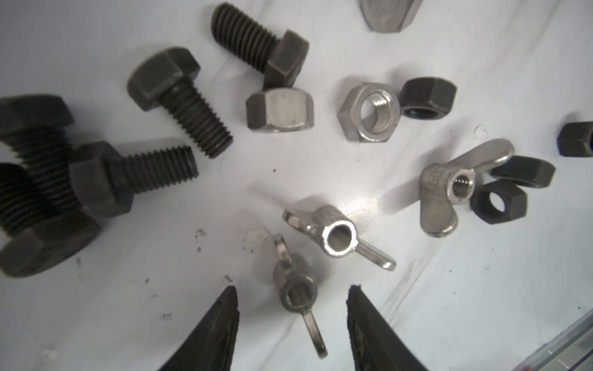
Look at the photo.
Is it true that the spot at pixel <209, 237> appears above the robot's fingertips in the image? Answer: yes
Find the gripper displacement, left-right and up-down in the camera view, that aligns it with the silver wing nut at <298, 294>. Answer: right by 0.3 cm and up by 0.3 cm
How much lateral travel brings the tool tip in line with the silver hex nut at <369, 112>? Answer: right by 3.9 cm
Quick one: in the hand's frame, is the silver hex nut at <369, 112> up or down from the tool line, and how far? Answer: up by 7.0 cm
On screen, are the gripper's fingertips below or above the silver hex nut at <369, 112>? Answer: below
